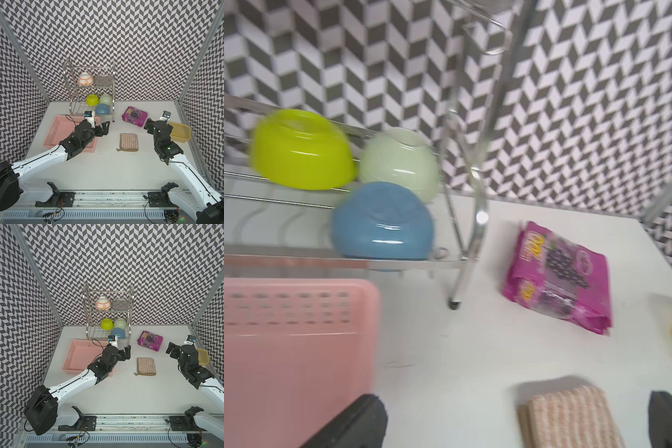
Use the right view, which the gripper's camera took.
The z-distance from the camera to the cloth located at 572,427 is 29.1 centimeters.
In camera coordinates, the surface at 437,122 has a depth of 49.0 centimeters.
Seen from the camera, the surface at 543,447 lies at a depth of 27.1 centimeters.
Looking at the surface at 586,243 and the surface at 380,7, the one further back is the surface at 586,243.
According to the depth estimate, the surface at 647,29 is 41.1 centimeters from the camera.
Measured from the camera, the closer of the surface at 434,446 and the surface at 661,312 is the surface at 434,446.
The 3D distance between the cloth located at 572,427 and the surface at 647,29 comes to 56.3 centimeters.
